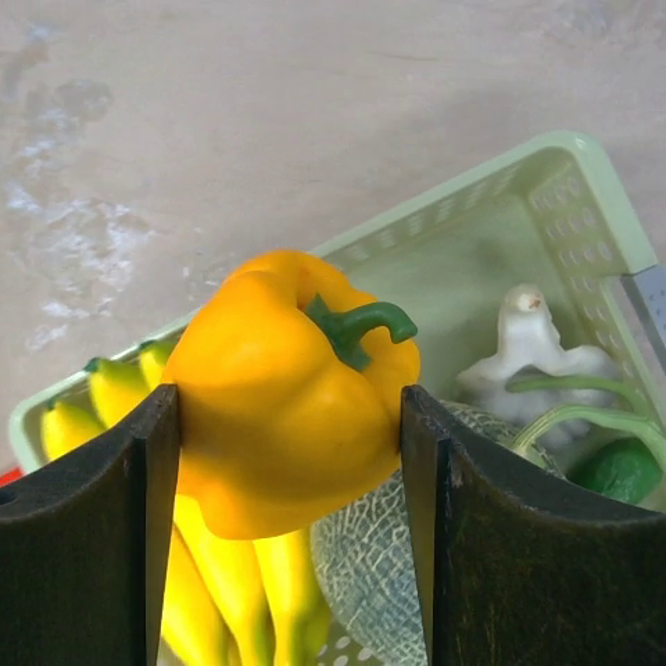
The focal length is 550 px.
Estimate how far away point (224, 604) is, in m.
0.264
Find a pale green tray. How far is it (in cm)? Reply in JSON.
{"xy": [543, 215], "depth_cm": 27.2}
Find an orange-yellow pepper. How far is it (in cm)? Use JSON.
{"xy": [290, 371], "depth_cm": 13.1}
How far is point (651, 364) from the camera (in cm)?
26.1
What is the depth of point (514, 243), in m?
0.291
